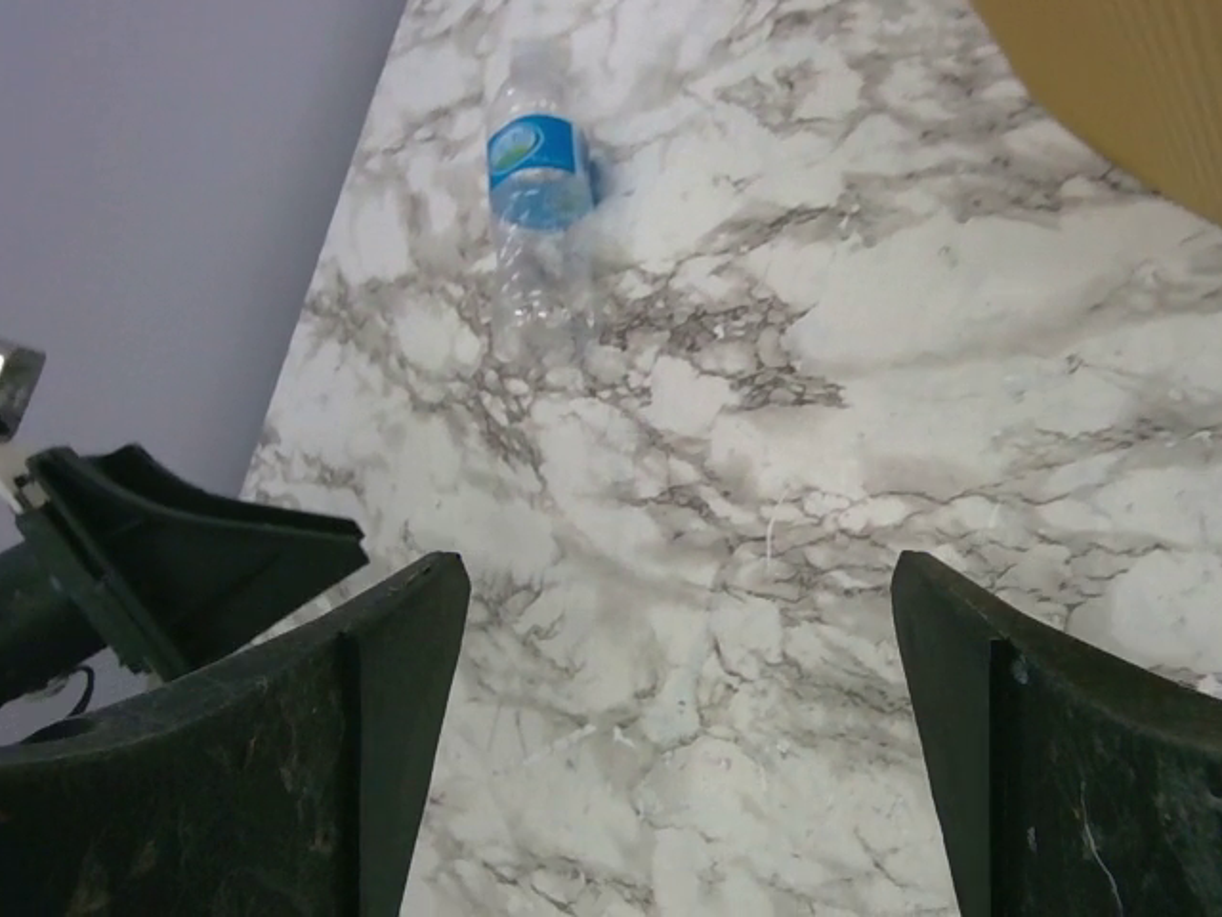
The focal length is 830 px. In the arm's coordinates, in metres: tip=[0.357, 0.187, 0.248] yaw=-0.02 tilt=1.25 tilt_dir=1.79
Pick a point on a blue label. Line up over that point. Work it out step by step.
Blue label: pixel (535, 142)
Spot straight below the gripper: (1026, 645)
Error right in the picture ~ -0.228 m
Error up in the picture ~ 0.300 m
Picture right, in the arm's axes = (cos(yaw), sin(yaw)) = (cos(-0.02), sin(-0.02)) = (1.000, -0.020)
Picture up, in the arm's axes = (-sin(yaw), cos(yaw)) = (0.020, 1.000)
Move = error right * picture right + error up * picture up = -0.228 * (1.000, -0.020) + 0.300 * (0.020, 1.000) = (-0.222, 0.305) m
Target = tip + move = (0.357, 0.187) + (-0.222, 0.305) = (0.135, 0.492) m
Length of the move = sqrt((-0.222)**2 + 0.305**2) = 0.377 m
Lined up before moving (within 0.02 m)? 0.377 >= 0.02, so no
